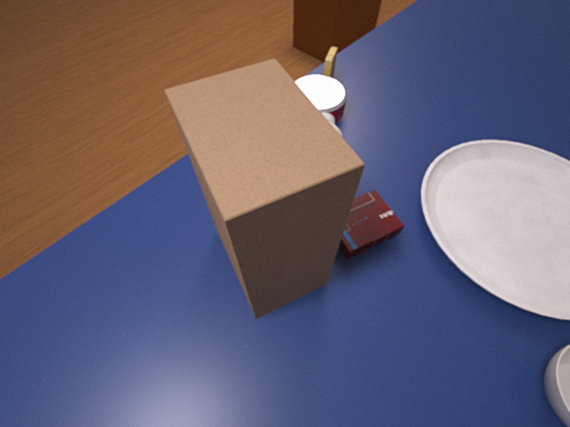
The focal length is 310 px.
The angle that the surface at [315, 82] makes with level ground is 0°.
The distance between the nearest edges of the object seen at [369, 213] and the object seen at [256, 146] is 3cm.
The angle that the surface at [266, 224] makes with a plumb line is 0°.
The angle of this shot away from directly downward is 33°.
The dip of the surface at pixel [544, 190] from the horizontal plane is 0°.
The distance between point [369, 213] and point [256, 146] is 21cm.
